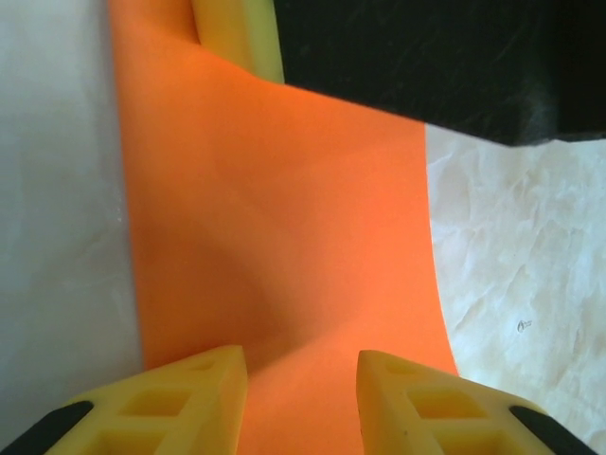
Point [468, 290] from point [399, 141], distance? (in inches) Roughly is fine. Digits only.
3
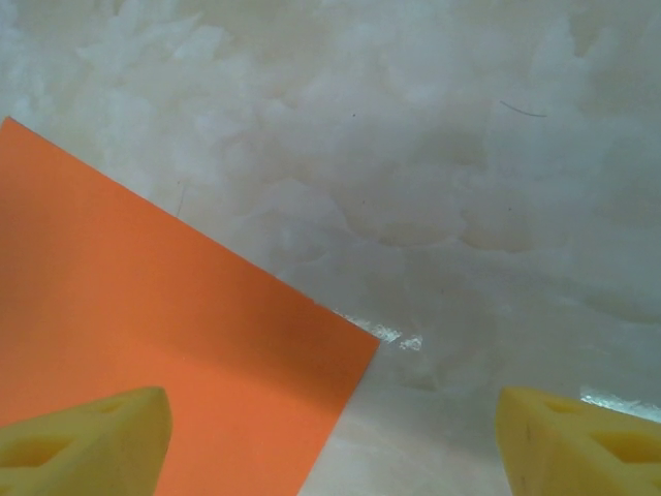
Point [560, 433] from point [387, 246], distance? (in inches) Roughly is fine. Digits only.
3
